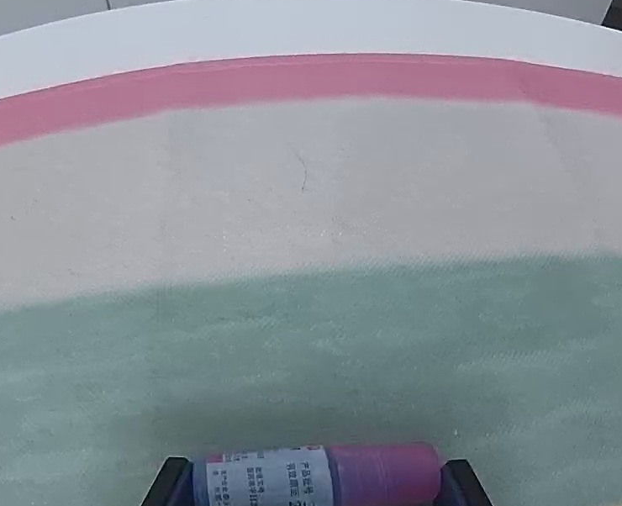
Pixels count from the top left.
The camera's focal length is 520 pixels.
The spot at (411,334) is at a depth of 15 cm.
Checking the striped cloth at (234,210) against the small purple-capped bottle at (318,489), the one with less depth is the small purple-capped bottle.
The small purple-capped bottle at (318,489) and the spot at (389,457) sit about 2 cm from each other.
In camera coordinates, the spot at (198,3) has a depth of 25 cm.
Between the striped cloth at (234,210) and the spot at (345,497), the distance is 10 cm.
